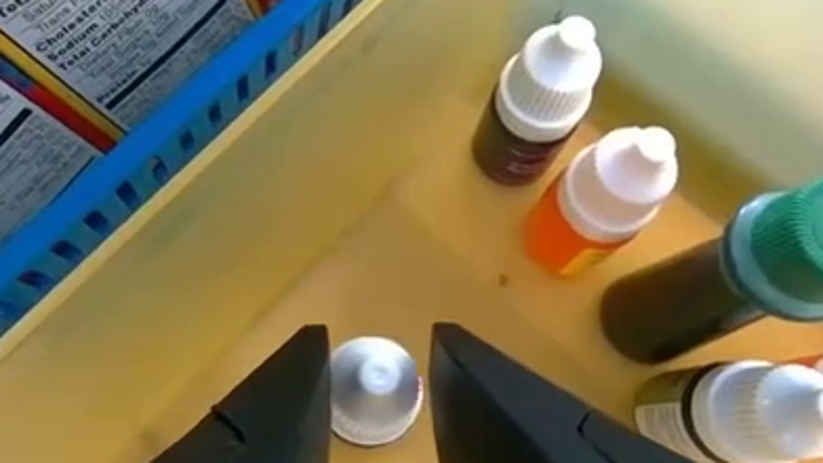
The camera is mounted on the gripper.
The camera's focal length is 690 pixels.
**How far ahead of the fingertips, along the approach axis, is the yellow bin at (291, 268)? Use a full sentence.**
The fingertips would draw level with the yellow bin after a forward move of 3.8 centimeters.

**For a student exercise: find the displacement, in the gripper frame, from the fingertips to the small bottle. Use a full sentence.**
The gripper-frame move from the fingertips to the small bottle is 0.3 centimeters left, 0.3 centimeters down and 0.3 centimeters back.

**Left/right offset of the yellow bin with respect to the end effector? Use a full sentence.**
The left-right offset of the yellow bin with respect to the end effector is 1.8 centimeters left.

